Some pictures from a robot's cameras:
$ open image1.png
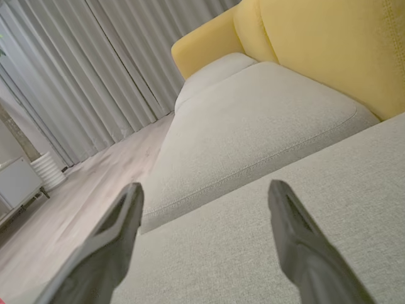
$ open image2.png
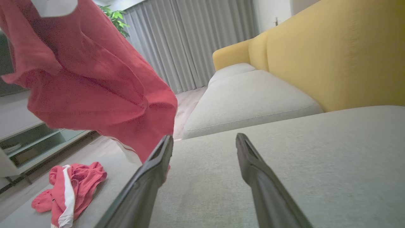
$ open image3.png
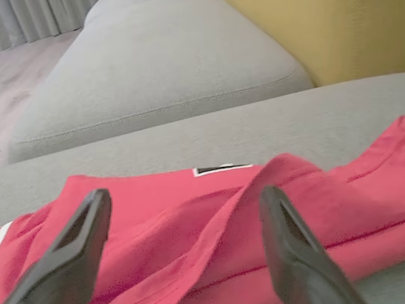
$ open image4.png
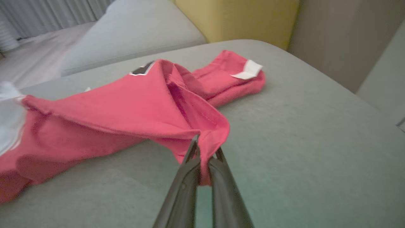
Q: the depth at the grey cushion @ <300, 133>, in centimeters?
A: 19.3 centimeters
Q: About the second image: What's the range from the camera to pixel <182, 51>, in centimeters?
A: 347.3 centimeters
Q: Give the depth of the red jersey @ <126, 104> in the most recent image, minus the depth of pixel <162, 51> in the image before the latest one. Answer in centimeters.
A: -58.8 centimeters
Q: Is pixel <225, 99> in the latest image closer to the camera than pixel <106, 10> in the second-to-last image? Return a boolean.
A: True
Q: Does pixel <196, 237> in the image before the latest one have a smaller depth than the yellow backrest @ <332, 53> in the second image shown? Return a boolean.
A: True
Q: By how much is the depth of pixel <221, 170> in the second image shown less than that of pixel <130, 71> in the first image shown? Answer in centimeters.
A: 337.4 centimeters
